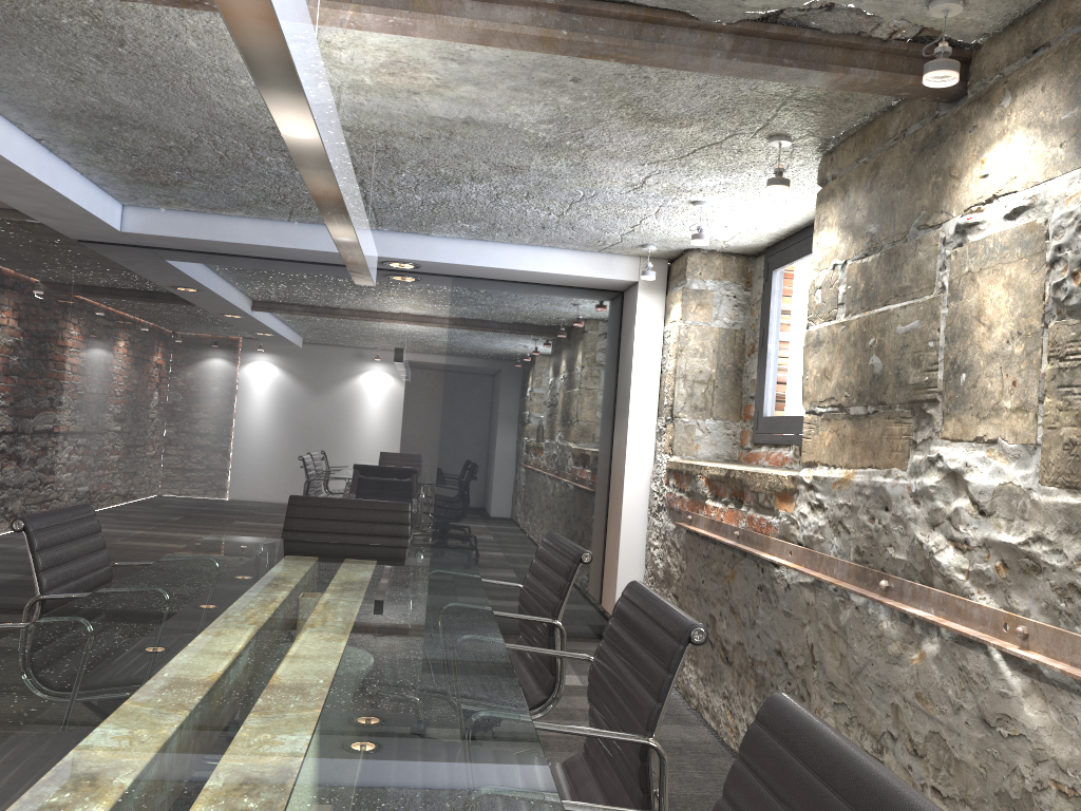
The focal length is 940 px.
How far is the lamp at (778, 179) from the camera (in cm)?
302.9
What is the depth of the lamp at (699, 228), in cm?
389.5
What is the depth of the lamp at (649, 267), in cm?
480.8
